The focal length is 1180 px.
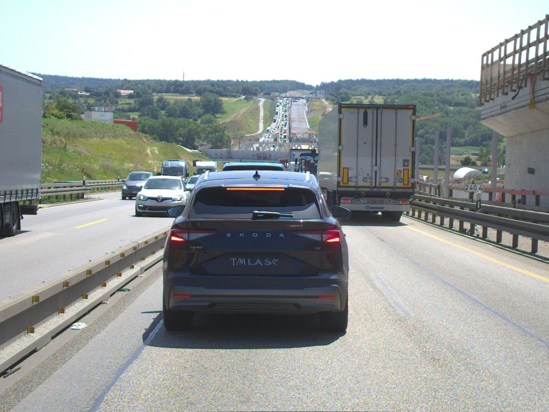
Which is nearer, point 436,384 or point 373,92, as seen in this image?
point 436,384

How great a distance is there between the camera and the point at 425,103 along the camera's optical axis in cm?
3900

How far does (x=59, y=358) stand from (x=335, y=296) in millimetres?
2470

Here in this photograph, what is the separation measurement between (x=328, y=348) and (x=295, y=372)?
1457 mm

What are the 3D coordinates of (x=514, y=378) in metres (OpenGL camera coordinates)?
(1.87, -1.33, -9.15)

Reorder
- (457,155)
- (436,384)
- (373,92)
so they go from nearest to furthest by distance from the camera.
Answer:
(436,384) < (373,92) < (457,155)

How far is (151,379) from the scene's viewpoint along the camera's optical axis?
8936 millimetres

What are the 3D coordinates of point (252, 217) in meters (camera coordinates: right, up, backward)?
(-0.20, -0.11, -10.59)

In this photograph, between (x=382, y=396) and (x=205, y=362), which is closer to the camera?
(x=382, y=396)

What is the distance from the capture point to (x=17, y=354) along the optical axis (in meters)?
9.37

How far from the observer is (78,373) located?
923 cm

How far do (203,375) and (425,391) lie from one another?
1825 millimetres

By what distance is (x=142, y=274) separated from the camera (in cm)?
1734

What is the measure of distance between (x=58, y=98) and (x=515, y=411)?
25815mm

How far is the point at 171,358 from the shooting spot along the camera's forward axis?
32.9 ft

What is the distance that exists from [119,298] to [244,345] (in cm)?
437

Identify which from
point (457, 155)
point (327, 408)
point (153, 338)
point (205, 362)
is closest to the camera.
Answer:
point (327, 408)

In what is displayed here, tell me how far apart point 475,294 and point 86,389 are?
843 cm

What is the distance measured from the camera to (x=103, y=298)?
539 inches

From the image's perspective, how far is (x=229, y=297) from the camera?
34.2 ft

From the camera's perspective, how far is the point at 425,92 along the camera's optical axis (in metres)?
38.9

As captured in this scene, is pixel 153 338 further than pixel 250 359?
Yes

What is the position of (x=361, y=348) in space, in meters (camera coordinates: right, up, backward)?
(0.79, -1.29, -10.66)
